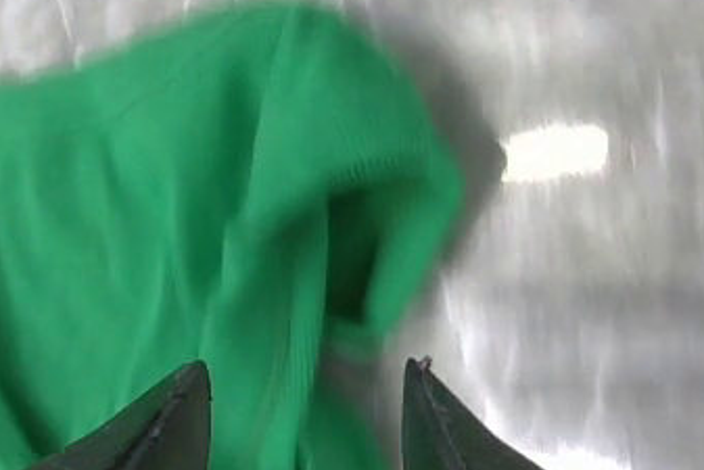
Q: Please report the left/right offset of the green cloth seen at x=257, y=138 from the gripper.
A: In the left-right direction, the green cloth seen at x=257, y=138 is displaced from the claw by 0.013 meters to the left.
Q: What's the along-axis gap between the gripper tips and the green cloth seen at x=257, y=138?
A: Along the gripper's pointing direction, the green cloth seen at x=257, y=138 lies ahead of the fingertips by 0.072 meters.
